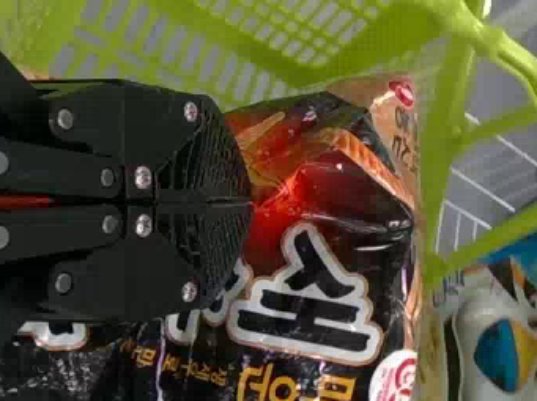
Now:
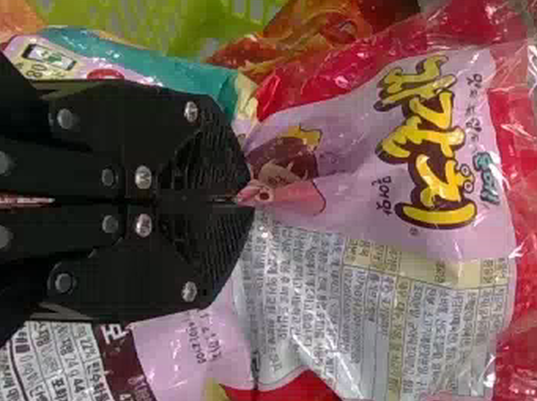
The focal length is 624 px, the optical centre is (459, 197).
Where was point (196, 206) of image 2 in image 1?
on the gripper
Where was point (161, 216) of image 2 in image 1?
on the gripper
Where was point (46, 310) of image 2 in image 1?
on the gripper
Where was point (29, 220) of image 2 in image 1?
on the gripper
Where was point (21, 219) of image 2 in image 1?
on the gripper
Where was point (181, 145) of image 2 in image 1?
on the gripper
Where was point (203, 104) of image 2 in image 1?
on the gripper
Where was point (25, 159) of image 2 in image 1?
on the gripper
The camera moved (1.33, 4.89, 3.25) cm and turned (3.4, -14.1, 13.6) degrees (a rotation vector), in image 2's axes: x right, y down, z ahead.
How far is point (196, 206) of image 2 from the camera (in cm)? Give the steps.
Same point in image 1: it moves with the camera, so can't triangulate
Estimated depth ≈ 14.6 cm
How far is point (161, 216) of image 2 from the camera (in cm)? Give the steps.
Same point in image 1: it moves with the camera, so can't triangulate
Estimated depth ≈ 13.4 cm
